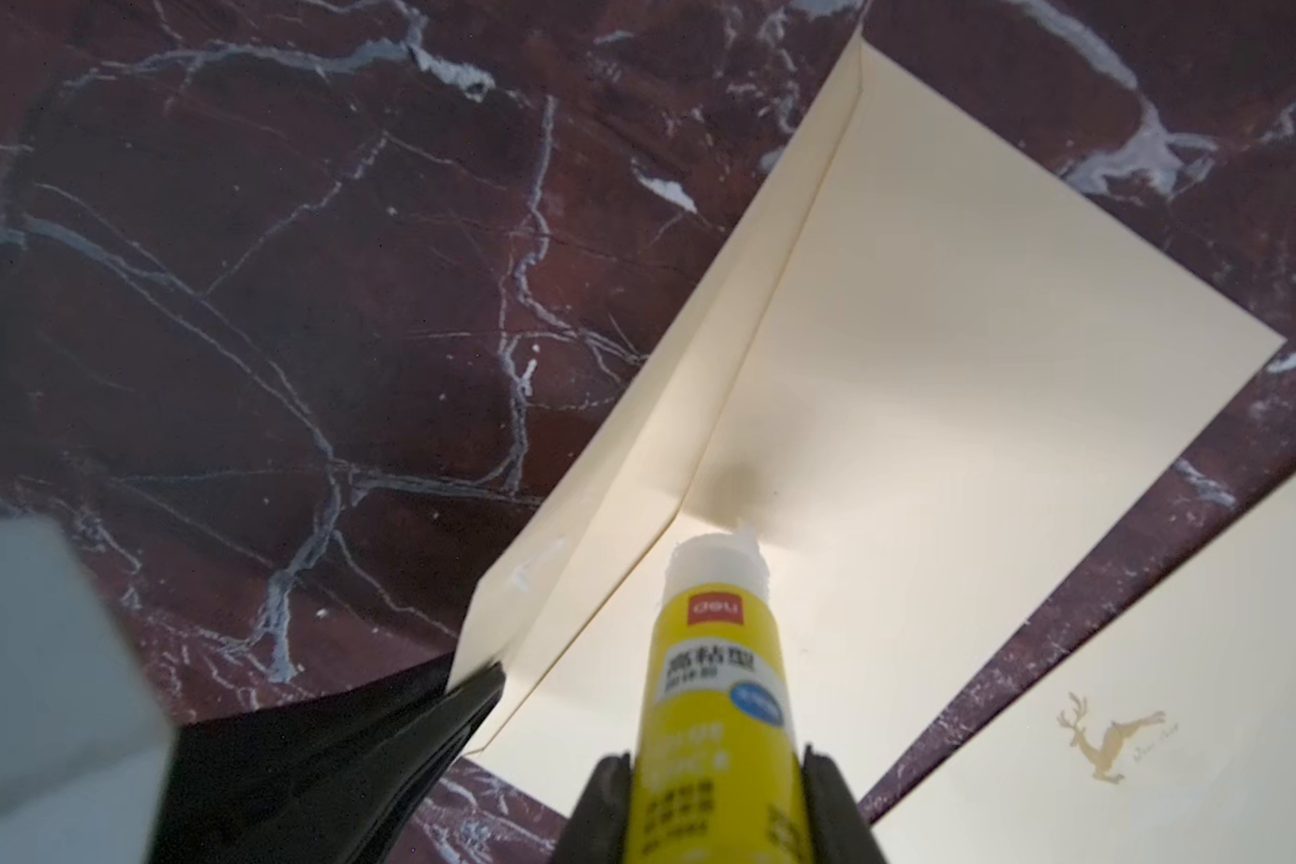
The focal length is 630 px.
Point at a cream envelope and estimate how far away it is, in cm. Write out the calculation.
Position in the image: (935, 372)
Edges: (638, 378), (1004, 638)
Span in the image = √((1004 − 638)² + (638 − 378)²) = 449 px
Actual span ≈ 11.6 cm
Distance = focal length × actual span / span in the image = 630 × 11.6 / 449 = 16.3 cm
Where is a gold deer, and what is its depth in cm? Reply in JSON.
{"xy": [1115, 738], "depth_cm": 17.4}
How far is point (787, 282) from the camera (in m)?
0.146
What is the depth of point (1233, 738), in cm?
17.0
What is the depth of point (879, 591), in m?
0.169
